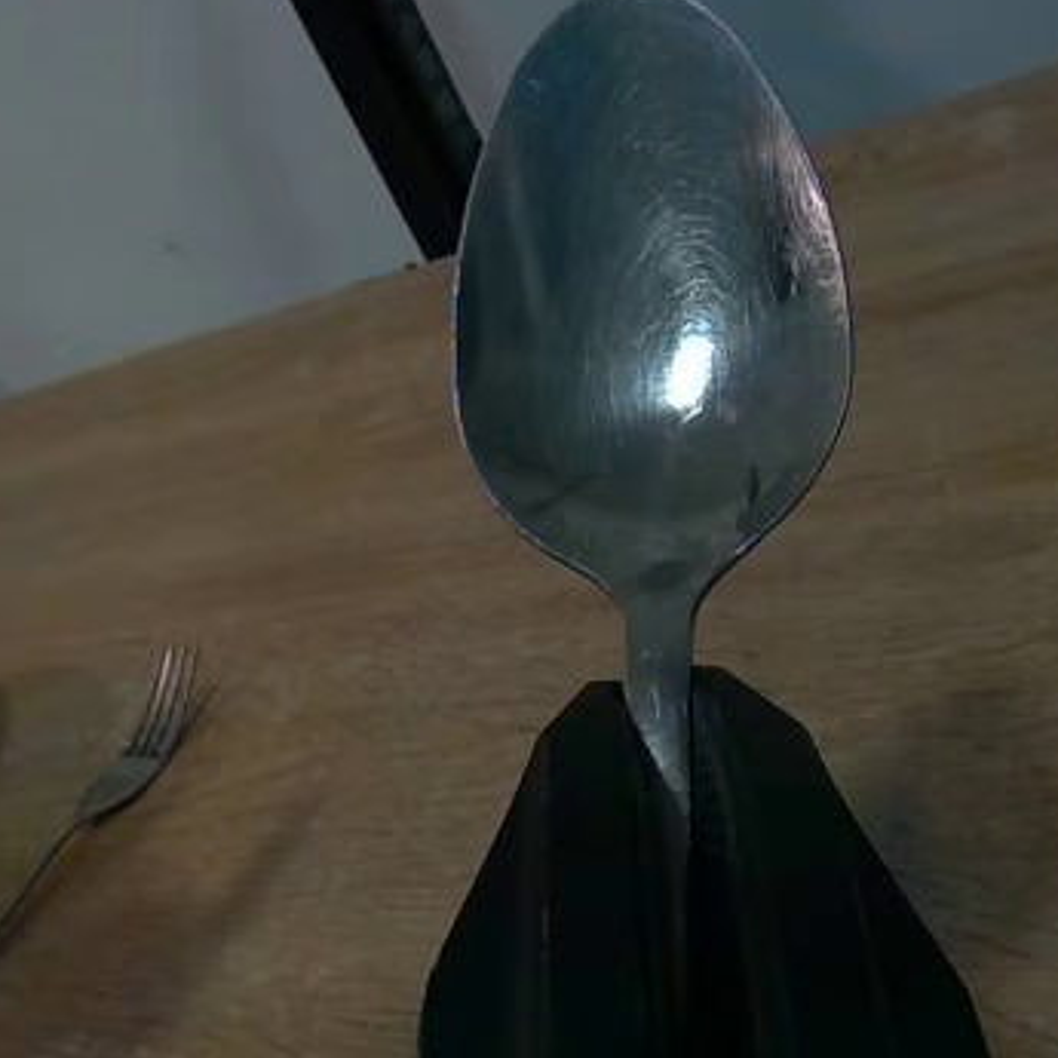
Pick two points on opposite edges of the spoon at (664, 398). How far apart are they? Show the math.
Real span ≈ 3.9 cm
Endpoints: (455, 398), (847, 398)
Span in pixels = 847 - 455 = 392 px
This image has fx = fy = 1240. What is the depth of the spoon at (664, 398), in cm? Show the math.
Depth = focal length * real span / span in pixels = 1240 * 3.9 / 392 = 12.3 cm
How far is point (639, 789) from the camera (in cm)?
8.7
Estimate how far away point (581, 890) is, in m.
0.076
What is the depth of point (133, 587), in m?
0.481
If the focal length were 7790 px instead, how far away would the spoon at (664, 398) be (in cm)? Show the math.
Depth = focal length * real span / span in pixels = 7790 * 3.9 / 392 = 77.5 cm
